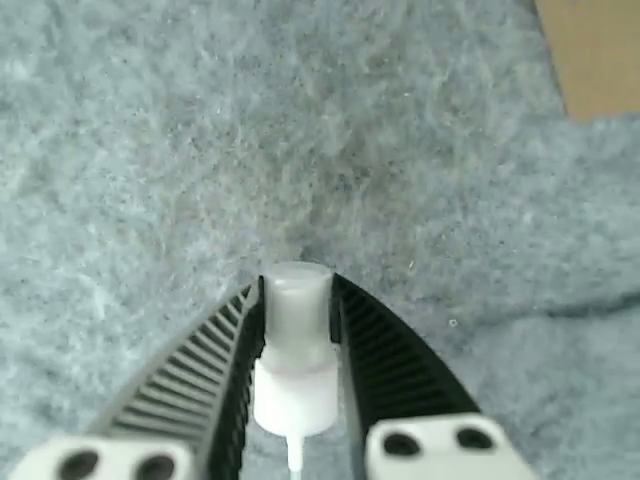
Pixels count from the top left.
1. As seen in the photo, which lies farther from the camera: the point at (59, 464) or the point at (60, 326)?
That would be the point at (60, 326).
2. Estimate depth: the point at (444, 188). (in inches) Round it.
The camera is 6in from the point at (444, 188).
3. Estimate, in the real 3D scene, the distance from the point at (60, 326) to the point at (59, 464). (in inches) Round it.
It comes to 4in.
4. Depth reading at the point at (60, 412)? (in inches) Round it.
7in or so.
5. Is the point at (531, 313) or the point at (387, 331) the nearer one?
The point at (387, 331) is the nearer one.
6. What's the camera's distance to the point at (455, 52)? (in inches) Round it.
Estimated at 6in.
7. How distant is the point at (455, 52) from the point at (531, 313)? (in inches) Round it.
Roughly 4in.
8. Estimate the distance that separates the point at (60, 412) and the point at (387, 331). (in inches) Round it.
Straight line: 5in.
